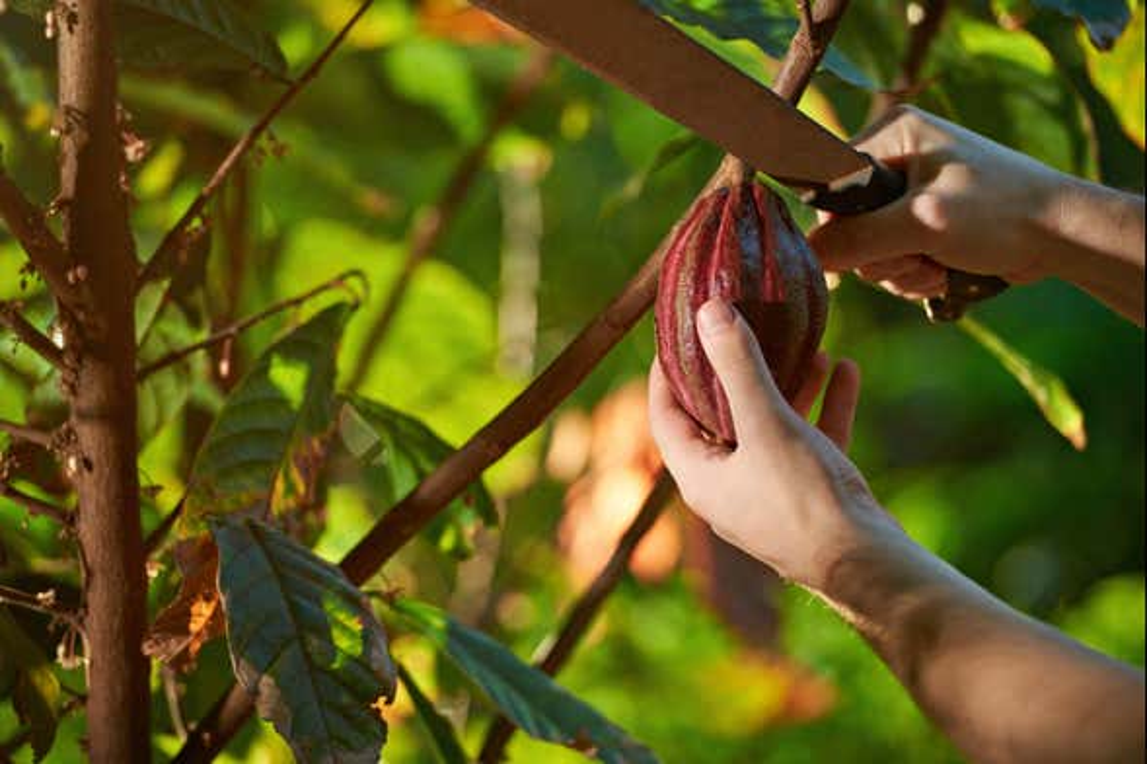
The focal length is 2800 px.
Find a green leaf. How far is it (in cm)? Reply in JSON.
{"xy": [267, 418], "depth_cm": 151.8}
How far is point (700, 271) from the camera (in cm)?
129.3
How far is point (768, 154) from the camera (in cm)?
131.1
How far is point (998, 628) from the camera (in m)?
1.184
